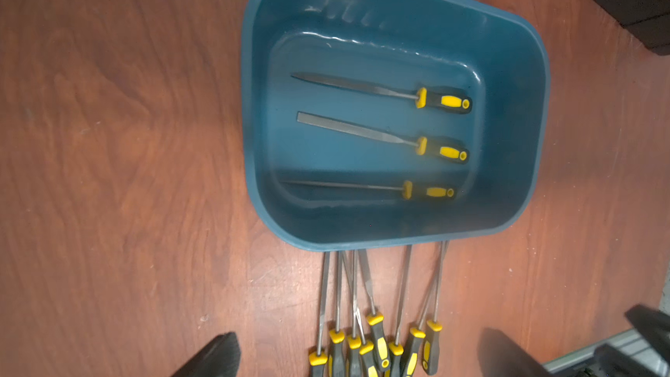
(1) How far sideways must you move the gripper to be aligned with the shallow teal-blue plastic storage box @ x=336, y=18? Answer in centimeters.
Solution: left: 1.9
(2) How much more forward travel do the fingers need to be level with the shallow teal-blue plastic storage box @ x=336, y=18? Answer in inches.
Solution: 6.8
